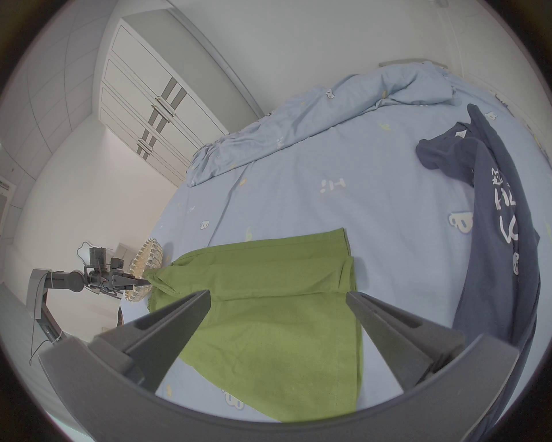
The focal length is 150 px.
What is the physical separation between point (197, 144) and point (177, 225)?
102.7cm

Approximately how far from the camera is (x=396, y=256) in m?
0.154

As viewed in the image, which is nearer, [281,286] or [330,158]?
[281,286]

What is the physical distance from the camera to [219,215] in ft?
1.451

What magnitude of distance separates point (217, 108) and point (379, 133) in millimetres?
1199

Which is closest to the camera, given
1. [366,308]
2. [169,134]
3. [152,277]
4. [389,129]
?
[366,308]

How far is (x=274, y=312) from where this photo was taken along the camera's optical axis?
0.190 m

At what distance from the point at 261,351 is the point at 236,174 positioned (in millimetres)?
550

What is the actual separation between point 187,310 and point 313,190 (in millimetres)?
281

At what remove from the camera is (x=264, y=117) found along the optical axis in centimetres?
79.1

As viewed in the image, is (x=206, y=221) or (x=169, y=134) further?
(x=169, y=134)

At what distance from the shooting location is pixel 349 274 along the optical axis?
0.170 metres

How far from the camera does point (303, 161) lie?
14.42 inches

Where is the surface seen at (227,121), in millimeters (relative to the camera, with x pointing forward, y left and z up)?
(1048, 393, 807)

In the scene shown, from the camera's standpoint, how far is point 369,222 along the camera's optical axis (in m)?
0.198

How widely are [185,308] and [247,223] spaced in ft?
0.935

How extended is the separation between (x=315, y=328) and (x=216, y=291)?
0.572 feet

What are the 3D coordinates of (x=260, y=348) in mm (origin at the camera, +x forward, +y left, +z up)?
(163, 21, -173)

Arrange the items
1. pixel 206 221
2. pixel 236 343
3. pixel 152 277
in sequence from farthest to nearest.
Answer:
pixel 206 221 > pixel 152 277 > pixel 236 343

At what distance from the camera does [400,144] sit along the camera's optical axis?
0.762 ft

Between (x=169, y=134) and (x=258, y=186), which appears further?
(x=169, y=134)

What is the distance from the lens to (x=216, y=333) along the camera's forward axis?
20.0 cm

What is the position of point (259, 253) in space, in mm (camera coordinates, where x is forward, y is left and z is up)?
(266, 30, -60)
